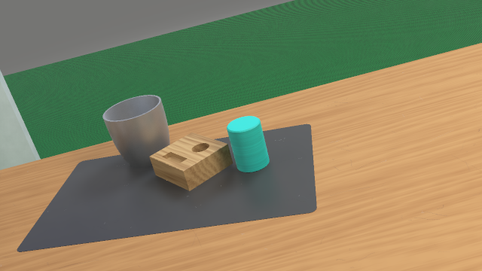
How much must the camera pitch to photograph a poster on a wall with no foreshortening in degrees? roughly 25 degrees
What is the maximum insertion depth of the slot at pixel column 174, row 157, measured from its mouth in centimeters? roughly 0.6 cm
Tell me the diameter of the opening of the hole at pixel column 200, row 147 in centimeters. roughly 2.3 cm
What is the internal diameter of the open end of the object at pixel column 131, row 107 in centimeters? roughly 7.6 cm
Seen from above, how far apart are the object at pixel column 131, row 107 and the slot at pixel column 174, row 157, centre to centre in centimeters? roughly 9.4 cm
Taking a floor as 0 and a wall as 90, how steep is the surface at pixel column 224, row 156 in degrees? roughly 90 degrees
